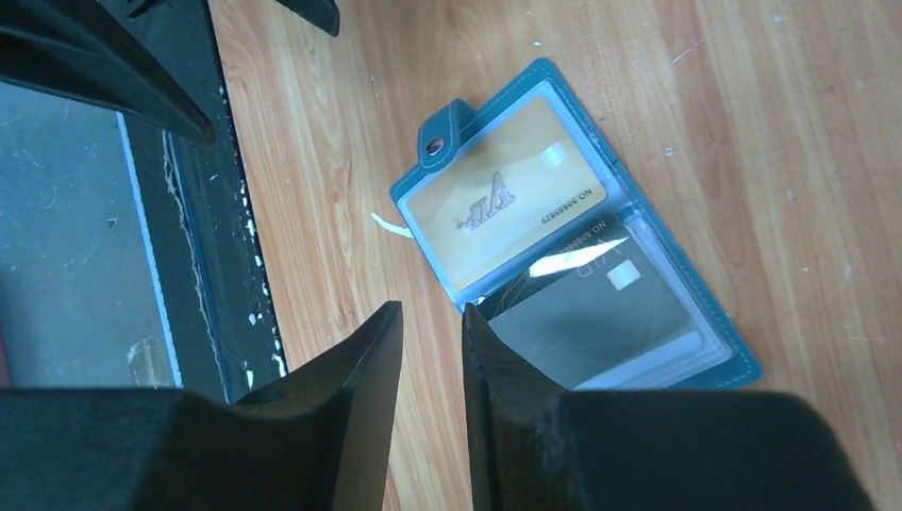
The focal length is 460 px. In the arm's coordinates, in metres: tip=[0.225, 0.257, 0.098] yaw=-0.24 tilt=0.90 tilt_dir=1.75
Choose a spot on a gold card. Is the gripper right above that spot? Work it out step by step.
Gold card: at (521, 183)
Spot straight below the gripper: (505, 285)
Error right in the picture ≈ 0.007 m
Error up in the picture ≈ 0.047 m
Picture right, in the arm's axes = (cos(yaw), sin(yaw)) = (cos(-0.24), sin(-0.24)) = (0.971, -0.238)
Picture up, in the arm's axes = (-sin(yaw), cos(yaw)) = (0.238, 0.971)
Move = error right × picture right + error up × picture up = 0.007 × (0.971, -0.238) + 0.047 × (0.238, 0.971) = (0.018, 0.044) m
New position = tip + move = (0.225, 0.257) + (0.018, 0.044) = (0.243, 0.301) m
Distance to move = √(0.018² + 0.044²) = 0.048 m
Lined up (within 0.02 m)? 0.048 ≥ 0.02, so no
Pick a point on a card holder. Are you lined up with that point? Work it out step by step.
Card holder: at (549, 247)
Spot straight below the gripper: (505, 285)
Error right in the picture ≈ 0.020 m
Error up in the picture ≈ 0.018 m
Picture right, in the arm's axes = (cos(yaw), sin(yaw)) = (cos(-0.24), sin(-0.24)) = (0.971, -0.238)
Picture up, in the arm's axes = (-sin(yaw), cos(yaw)) = (0.238, 0.971)
Move = error right × picture right + error up × picture up = 0.020 × (0.971, -0.238) + 0.018 × (0.238, 0.971) = (0.024, 0.013) m
New position = tip + move = (0.225, 0.257) + (0.024, 0.013) = (0.249, 0.270) m
Distance to move = √(0.024² + 0.013²) = 0.027 m
Lined up (within 0.02 m)? 0.027 ≥ 0.02, so no
